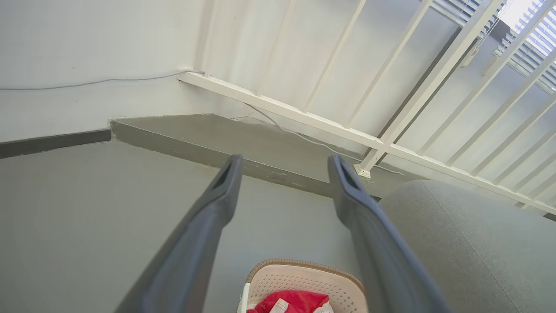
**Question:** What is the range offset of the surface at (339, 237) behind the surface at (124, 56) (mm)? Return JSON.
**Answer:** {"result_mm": 172}

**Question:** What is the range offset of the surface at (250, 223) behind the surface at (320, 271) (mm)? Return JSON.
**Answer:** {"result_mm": 168}

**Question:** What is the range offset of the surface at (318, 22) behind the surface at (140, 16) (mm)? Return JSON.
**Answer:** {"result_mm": 290}

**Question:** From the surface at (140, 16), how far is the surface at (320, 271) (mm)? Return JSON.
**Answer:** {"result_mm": 704}

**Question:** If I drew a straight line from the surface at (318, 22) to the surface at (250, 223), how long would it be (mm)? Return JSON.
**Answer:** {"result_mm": 737}

